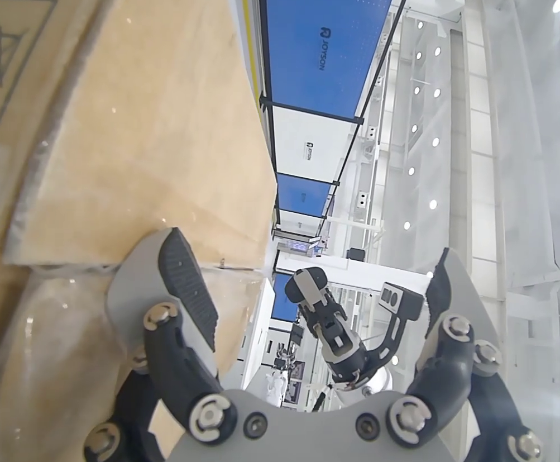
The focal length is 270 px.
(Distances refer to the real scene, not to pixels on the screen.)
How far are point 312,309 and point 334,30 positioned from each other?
2547mm

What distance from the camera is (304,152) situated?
367.7 centimetres

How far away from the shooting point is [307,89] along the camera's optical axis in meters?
2.74

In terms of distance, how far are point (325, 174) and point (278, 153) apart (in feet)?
2.55

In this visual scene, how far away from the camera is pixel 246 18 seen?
2071 mm

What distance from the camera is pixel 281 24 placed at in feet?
7.25

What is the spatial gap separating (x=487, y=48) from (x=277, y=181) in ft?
26.05

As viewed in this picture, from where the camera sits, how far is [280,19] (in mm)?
2172

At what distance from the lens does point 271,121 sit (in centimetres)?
327.3

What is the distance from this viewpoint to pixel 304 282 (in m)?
0.34

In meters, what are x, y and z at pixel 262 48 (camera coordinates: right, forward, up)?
(-0.161, 2.445, 1.659)

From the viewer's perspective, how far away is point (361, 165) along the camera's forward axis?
780.7 cm

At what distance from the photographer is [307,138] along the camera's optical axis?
3.39m

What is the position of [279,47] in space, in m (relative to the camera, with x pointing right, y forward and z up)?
(-0.010, 2.401, 1.649)

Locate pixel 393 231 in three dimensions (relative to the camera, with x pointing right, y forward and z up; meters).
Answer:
(3.577, 8.059, 0.005)
